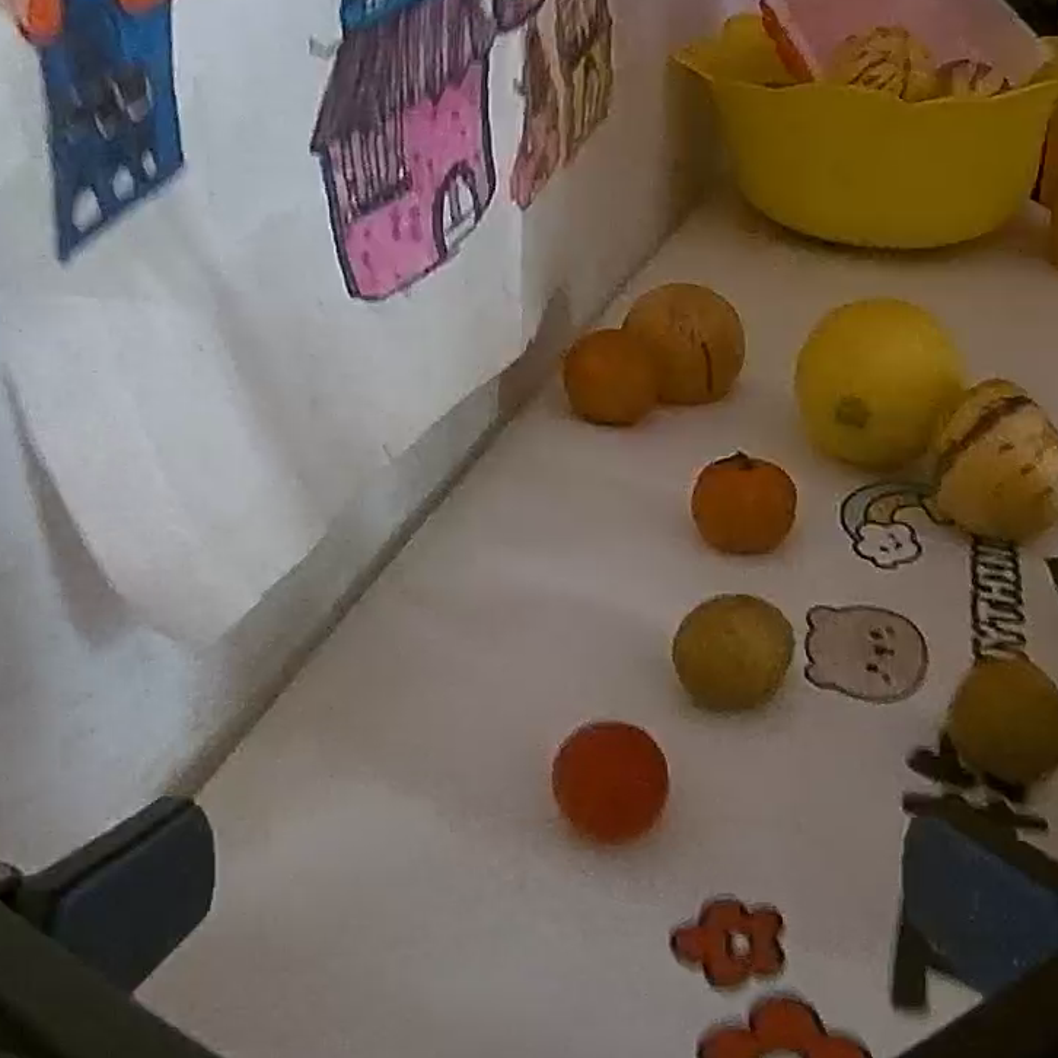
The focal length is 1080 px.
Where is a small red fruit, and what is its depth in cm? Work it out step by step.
Location: (608, 780)
Edges: (609, 720), (609, 847)
Size in pixels = 847 - 720 = 127 px
Actual size ≈ 2.6 cm
Distance from the camera = focal length × actual size / size in pixels = 1080 × 2.6 / 127 = 22.1 cm
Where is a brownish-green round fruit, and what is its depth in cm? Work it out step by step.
Location: (730, 650)
Edges: (670, 649), (791, 657)
Size in pixels = √((791 - 670)² + (657 - 649)²) = 121 px
Actual size ≈ 2.8 cm
Distance from the camera = focal length × actual size / size in pixels = 1080 × 2.8 / 121 = 25.0 cm
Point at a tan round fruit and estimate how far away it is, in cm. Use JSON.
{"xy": [691, 341], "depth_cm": 37.3}
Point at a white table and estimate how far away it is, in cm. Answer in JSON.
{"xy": [402, 934], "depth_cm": 19.6}
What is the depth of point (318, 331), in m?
0.237
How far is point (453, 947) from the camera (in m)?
0.194
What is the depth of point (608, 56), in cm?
39.9
